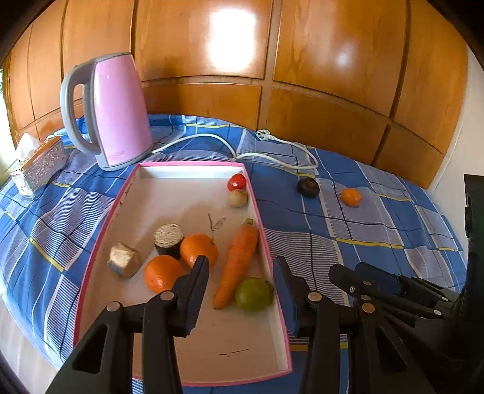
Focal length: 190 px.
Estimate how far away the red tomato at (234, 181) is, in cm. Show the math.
Actual size ≈ 2.7 cm
Edges: (227, 183), (245, 180)
Size in the image = √((245 - 227)² + (183 - 180)²) = 18 px
Depth = focal length · actual size / size in the image = 190 · 2.7 / 18 = 28.5 cm
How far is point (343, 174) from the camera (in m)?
0.376
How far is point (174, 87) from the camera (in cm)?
39.5
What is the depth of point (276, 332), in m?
0.137
